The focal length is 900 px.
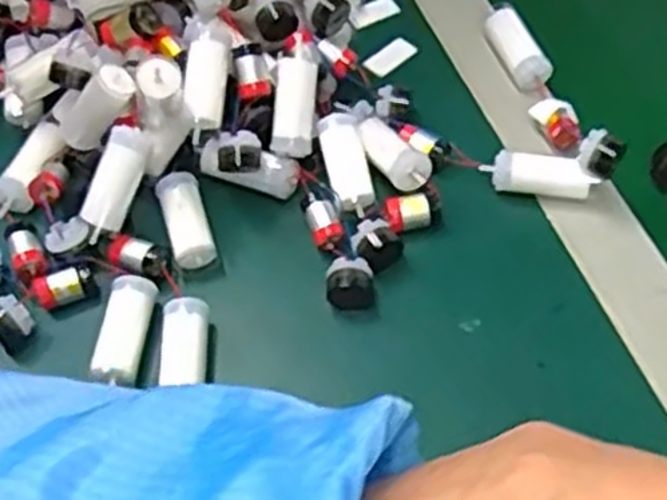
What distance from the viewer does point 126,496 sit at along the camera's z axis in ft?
0.924

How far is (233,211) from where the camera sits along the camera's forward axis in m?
0.467

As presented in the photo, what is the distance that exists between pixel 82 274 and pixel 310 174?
0.123 m

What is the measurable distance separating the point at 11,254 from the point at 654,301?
30.9 centimetres

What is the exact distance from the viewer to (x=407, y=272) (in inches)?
17.24

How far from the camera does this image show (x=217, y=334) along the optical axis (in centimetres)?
42.9

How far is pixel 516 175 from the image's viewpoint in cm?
45.2

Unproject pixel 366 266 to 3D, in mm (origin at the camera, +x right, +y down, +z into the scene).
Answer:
(16, 8, 426)

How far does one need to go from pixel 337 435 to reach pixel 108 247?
21.7cm

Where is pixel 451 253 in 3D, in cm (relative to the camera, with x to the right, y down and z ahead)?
(5.8, 0.2, 44.3)

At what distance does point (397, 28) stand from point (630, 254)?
0.654 ft

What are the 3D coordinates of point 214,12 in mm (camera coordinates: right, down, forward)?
(-60, -119, 458)

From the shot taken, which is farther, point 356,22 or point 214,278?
point 356,22

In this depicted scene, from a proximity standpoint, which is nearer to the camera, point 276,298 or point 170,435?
point 170,435

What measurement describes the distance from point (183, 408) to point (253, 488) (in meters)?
0.061

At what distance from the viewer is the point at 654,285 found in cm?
42.8

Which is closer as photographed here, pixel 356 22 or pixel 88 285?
pixel 88 285

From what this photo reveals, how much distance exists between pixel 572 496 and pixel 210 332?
23.1 cm

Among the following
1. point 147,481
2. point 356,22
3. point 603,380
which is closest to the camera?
point 147,481

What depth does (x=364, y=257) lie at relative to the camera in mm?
429

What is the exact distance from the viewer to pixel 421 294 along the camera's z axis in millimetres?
432

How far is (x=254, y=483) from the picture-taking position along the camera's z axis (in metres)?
0.260

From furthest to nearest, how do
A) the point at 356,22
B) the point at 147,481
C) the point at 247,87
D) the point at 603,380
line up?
the point at 356,22 > the point at 247,87 > the point at 603,380 > the point at 147,481
